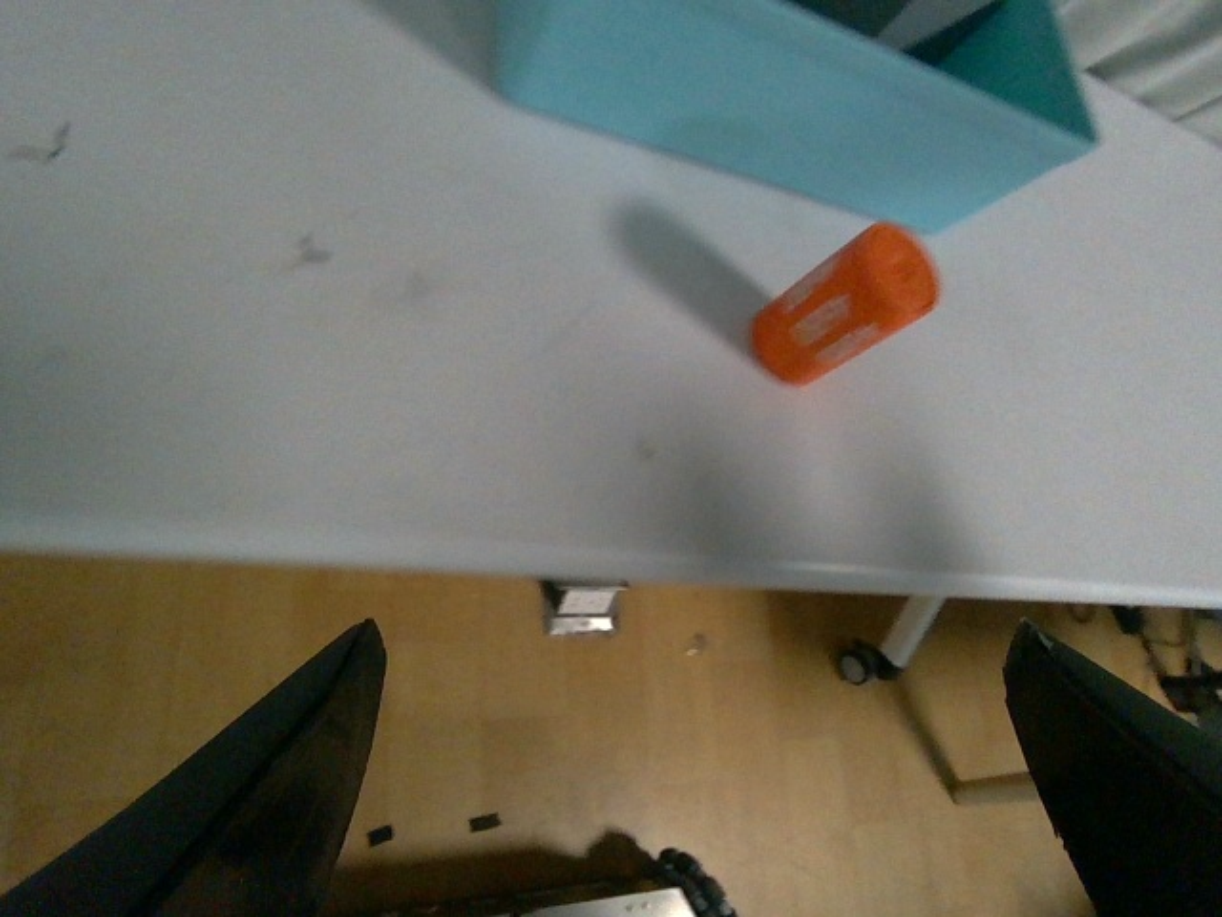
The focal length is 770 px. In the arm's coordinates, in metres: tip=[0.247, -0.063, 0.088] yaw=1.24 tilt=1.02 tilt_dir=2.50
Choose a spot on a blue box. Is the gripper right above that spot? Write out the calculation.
Blue box: pixel (621, 81)
Going straight down, the gripper lands at: (375, 732)
Error right in the picture ≈ 0.060 m
Error up in the picture ≈ 0.283 m
Picture right, in the arm's axes = (cos(yaw), sin(yaw)) = (cos(1.24), sin(1.24)) = (0.325, 0.946)
Picture up, in the arm's axes = (-sin(yaw), cos(yaw)) = (-0.946, 0.325)
Move = error right × picture right + error up × picture up = 0.060 × (0.325, 0.946) + 0.283 × (-0.946, 0.325) = (-0.248, 0.149) m
Target = tip + move = (0.247, -0.063) + (-0.248, 0.149) = (-0.001, 0.086) m
Distance to move = √((-0.248)² + 0.149²) = 0.289 m
Lined up (within 0.02 m)? 0.289 ≥ 0.02, so no
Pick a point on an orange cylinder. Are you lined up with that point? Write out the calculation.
Orange cylinder: pixel (875, 285)
Going straight down, the gripper lands at: (375, 732)
Error right in the picture ≈ 0.160 m
Error up in the picture ≈ 0.178 m
Picture right, in the arm's axes = (cos(yaw), sin(yaw)) = (cos(1.24), sin(1.24)) = (0.325, 0.946)
Picture up, in the arm's axes = (-sin(yaw), cos(yaw)) = (-0.946, 0.325)
Move = error right × picture right + error up × picture up = 0.160 × (0.325, 0.946) + 0.178 × (-0.946, 0.325) = (-0.116, 0.209) m
Target = tip + move = (0.247, -0.063) + (-0.116, 0.209) = (0.131, 0.146) m
Distance to move = √((-0.116)² + 0.209²) = 0.239 m
Lined up (within 0.02 m)? 0.239 ≥ 0.02, so no
